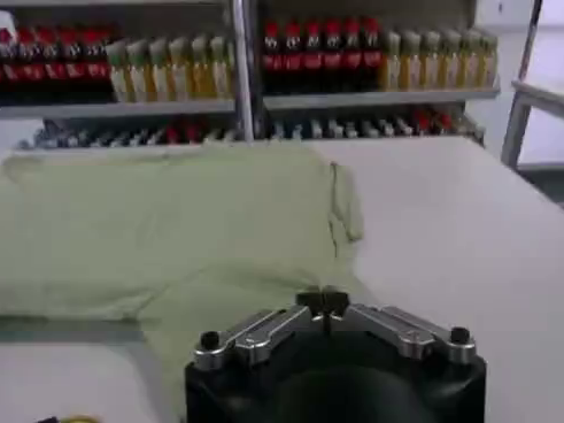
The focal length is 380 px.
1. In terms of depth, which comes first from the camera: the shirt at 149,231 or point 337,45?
Looks like the shirt at 149,231.
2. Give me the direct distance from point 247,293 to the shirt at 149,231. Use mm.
I'd say 175 mm.
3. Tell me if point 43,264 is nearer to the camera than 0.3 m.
No
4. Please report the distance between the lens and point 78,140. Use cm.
I'd estimate 155.0 cm.
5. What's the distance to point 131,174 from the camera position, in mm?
620 mm.
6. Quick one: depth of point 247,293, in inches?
Its depth is about 13.7 in.
